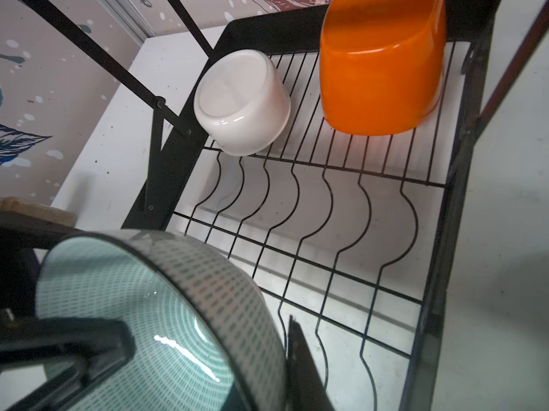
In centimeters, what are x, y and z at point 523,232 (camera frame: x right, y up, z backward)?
(19.2, -1.9, -17.6)

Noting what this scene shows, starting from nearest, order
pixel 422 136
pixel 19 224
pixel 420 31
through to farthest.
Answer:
1. pixel 19 224
2. pixel 420 31
3. pixel 422 136

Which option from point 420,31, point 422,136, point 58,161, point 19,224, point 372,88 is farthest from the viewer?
point 58,161

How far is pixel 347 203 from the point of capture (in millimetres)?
212

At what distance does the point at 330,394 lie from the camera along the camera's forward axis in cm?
17.4

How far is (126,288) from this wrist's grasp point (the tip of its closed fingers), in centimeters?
7.2

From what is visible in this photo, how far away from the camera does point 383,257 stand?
18.7 centimetres

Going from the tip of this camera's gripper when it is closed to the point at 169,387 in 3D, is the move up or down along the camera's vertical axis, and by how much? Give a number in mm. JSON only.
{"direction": "down", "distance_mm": 33}

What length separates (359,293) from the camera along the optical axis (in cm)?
18.7

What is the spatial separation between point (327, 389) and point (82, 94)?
0.700 m

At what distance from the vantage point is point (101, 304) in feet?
0.342

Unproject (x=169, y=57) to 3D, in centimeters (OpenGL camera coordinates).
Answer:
(-22.1, 29.4, -48.6)

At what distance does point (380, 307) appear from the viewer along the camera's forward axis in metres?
0.178

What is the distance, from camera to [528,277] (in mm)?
167

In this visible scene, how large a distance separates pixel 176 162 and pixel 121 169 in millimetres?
210

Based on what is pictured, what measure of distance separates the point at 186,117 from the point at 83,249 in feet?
0.736

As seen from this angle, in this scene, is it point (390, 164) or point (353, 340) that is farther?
point (390, 164)

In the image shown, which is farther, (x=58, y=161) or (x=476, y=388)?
(x=58, y=161)

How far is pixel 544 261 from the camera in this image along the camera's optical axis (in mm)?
166

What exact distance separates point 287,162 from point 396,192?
11.2 centimetres

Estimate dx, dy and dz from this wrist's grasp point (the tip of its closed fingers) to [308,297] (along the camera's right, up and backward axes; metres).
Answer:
(0.030, -0.025, -0.106)

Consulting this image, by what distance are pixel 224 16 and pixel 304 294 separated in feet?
1.741

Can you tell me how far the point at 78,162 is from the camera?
485 mm

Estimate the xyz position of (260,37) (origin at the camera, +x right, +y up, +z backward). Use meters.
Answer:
(-0.018, 0.208, -0.303)

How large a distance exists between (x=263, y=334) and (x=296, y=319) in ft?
0.487

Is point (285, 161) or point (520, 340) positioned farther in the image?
point (285, 161)

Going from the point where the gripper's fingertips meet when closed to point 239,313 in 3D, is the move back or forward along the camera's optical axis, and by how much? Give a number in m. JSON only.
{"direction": "back", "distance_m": 0.033}
